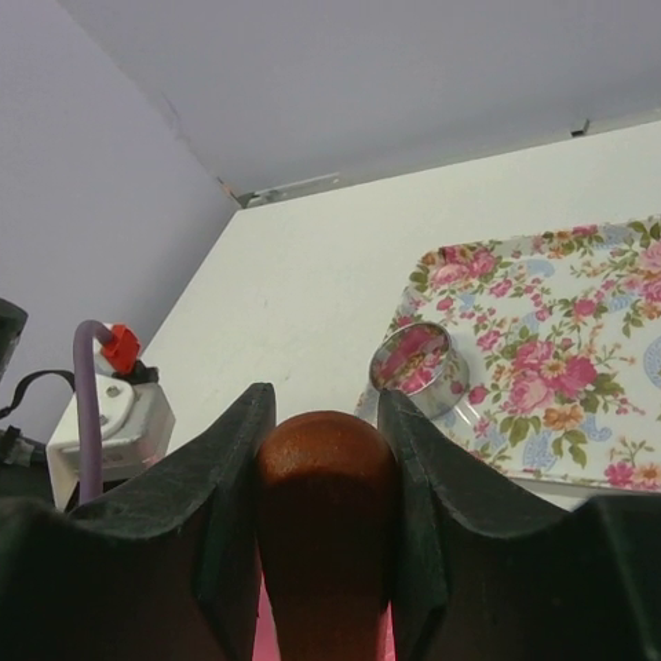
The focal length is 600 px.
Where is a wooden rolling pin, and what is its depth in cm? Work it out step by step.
Pixel: (328, 506)
Edge pixels: (258, 536), (393, 536)
Apparent span = 393 − 258 = 135 px
Actual span ≈ 2.3 cm
Distance = focal length × actual span / apparent span = 600 × 2.3 / 135 = 10.2 cm
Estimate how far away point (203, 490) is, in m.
0.083
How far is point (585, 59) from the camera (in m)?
0.541
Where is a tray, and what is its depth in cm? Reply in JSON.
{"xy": [641, 333], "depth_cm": 39.0}
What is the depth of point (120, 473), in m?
0.284
